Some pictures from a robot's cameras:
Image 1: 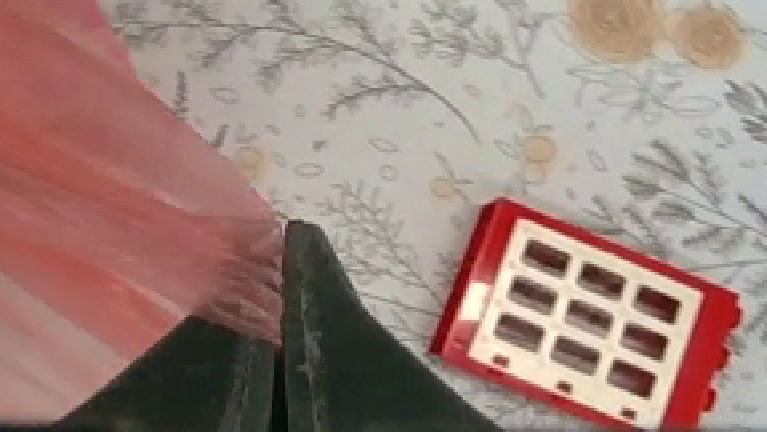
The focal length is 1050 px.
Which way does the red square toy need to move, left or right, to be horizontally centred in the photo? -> Left.
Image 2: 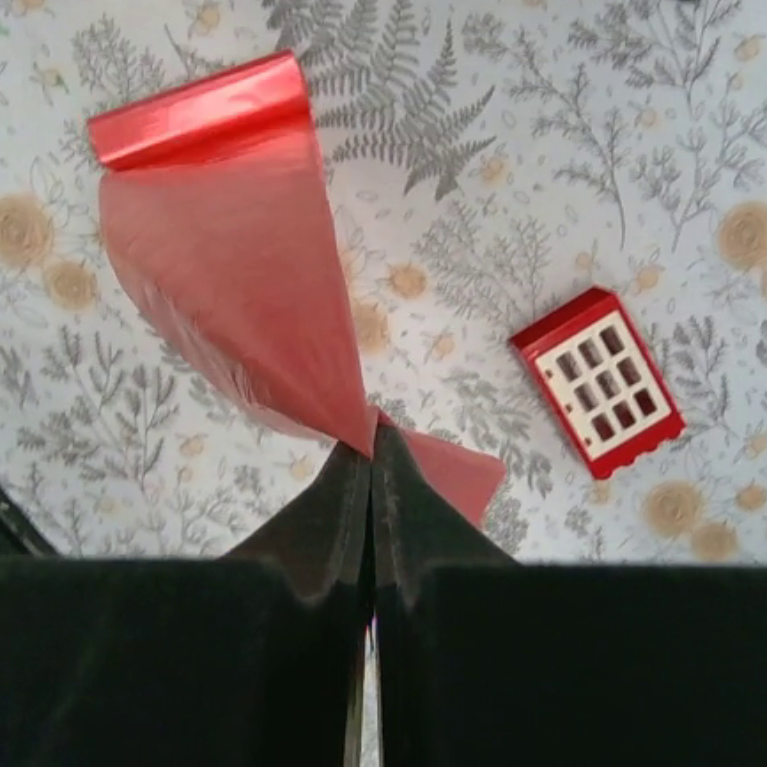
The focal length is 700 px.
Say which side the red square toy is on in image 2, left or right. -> Right.
